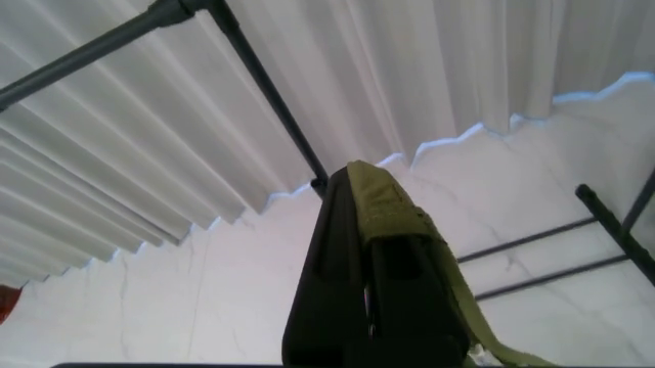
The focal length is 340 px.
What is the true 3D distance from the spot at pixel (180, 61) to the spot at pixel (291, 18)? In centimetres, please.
~39.2 centimetres
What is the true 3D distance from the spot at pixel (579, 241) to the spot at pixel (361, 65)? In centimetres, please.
~95.4 centimetres
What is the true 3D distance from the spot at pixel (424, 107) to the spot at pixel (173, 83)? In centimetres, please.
~98.7 centimetres
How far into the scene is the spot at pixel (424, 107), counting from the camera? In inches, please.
~55.2 inches
